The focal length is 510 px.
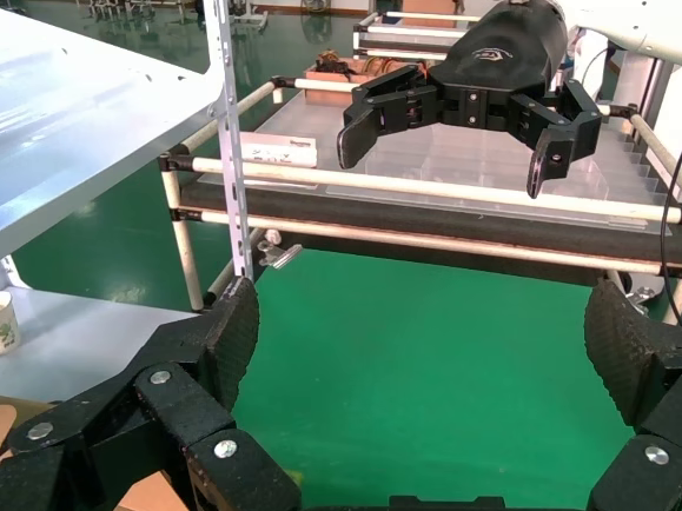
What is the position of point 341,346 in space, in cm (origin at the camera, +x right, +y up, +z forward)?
(0.2, -12.0, 67.6)

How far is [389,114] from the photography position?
14.52 inches

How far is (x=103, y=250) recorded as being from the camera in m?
2.320

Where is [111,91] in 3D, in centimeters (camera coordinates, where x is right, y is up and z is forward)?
(-28.8, 20.8, 68.5)

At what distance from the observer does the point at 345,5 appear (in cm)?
485.1

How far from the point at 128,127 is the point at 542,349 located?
57.4 centimetres

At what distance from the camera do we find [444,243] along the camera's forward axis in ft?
3.223

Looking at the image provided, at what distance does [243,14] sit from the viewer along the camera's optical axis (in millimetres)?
4953

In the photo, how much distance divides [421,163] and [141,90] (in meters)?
0.646

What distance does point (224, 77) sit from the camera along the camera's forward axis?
74.0 cm

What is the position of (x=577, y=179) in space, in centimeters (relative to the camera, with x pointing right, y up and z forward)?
(52.2, 16.8, 108.2)

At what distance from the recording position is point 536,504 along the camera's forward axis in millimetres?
484

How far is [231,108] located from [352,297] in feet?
1.048

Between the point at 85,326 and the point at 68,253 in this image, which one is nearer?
the point at 85,326

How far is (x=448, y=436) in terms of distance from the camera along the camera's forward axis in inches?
21.90

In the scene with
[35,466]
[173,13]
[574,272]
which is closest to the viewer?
[35,466]

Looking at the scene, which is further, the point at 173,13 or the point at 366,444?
the point at 173,13

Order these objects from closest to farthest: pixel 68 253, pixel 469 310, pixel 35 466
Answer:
pixel 35 466 < pixel 469 310 < pixel 68 253

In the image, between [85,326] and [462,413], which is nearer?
[462,413]

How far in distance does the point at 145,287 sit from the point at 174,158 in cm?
115.4

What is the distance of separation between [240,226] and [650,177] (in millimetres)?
911

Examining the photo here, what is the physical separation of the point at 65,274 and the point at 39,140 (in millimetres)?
1810

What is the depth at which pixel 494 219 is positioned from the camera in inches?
38.47
